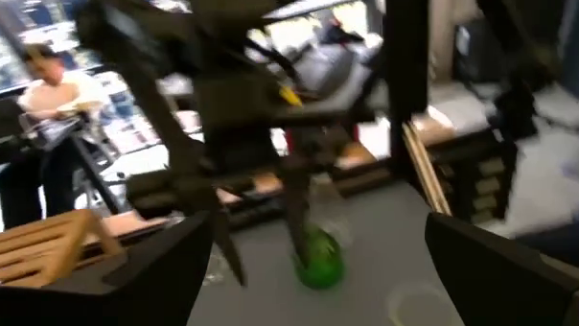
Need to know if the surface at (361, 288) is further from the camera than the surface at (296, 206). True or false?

True.

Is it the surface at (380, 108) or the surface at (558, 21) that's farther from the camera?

The surface at (558, 21).

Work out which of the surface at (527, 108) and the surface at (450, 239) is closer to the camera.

The surface at (450, 239).

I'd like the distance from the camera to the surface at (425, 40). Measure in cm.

45.6 centimetres.

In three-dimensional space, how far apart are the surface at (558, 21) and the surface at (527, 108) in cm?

255.9 centimetres.

